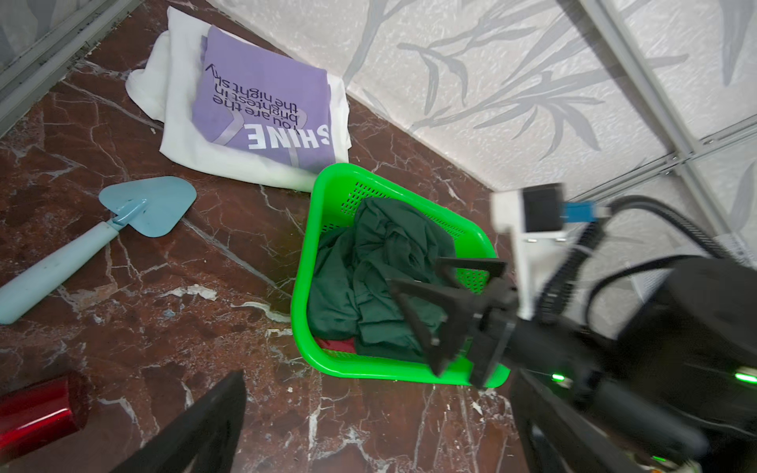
For the TCP to aim directly at the lilac t-shirt at column 264, row 95, the required in-plane correction is 16.9 cm to the left and 8.4 cm up.
To be in line with the pale blue trowel at column 148, row 204, the fingertips should slide 25.4 cm to the left.
The picture puts the pale blue trowel at column 148, row 204 at a depth of 29.8 cm.
